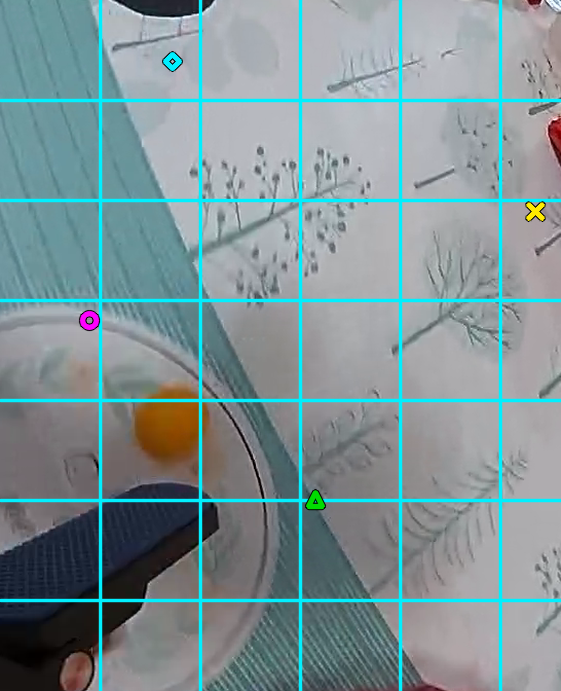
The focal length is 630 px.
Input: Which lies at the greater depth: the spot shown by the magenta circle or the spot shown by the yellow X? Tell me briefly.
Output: The spot shown by the yellow X.
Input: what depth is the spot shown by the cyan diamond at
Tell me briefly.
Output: It's about 337 millimeters away.
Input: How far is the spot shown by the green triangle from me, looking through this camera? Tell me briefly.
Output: It's about 333 millimeters away.
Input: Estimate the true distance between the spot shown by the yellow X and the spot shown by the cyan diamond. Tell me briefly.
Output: Just about 288 millimeters.
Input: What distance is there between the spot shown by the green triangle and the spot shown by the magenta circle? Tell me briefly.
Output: They're about 148 millimeters apart.
